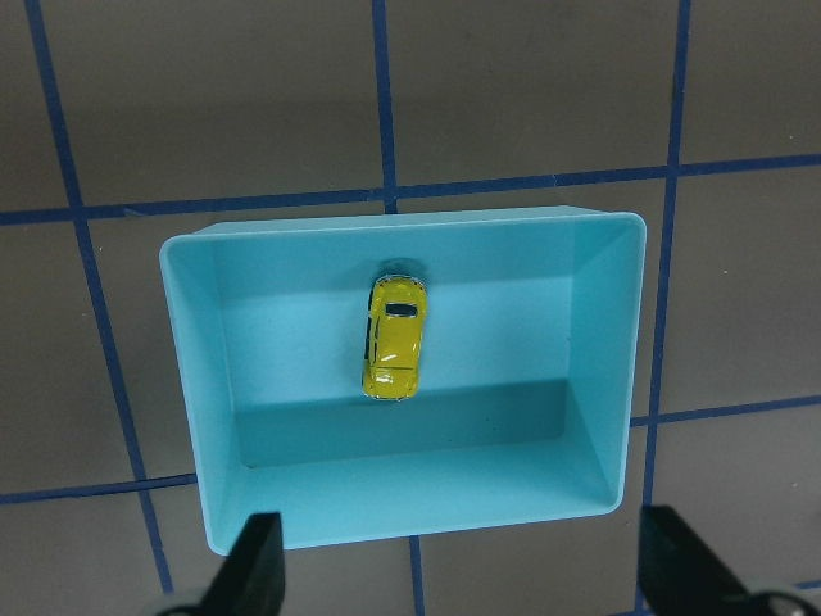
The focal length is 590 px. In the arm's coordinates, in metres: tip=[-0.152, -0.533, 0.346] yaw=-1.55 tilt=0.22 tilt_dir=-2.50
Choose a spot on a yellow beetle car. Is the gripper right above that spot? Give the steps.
Yellow beetle car: pixel (398, 307)
Going straight down, the gripper lands at: (374, 268)
Gap right in the picture ≈ 0.015 m
Gap up in the picture ≈ -0.026 m
Picture right, in the arm's axes = (cos(yaw), sin(yaw)) = (cos(-1.55), sin(-1.55)) = (0.021, -1.000)
Picture up, in the arm's axes = (-sin(yaw), cos(yaw)) = (1.000, 0.021)
Move = gap right * picture right + gap up * picture up = 0.015 * (0.021, -1.000) + (-0.026) * (1.000, 0.021) = (-0.026, -0.016) m
Target = tip + move = (-0.152, -0.533) + (-0.026, -0.016) = (-0.178, -0.549) m
Distance to move = sqrt((-0.026)^2 + (-0.016)^2) = 0.031 m
Lined up (within 0.02 m)? 0.031 >= 0.02, so no
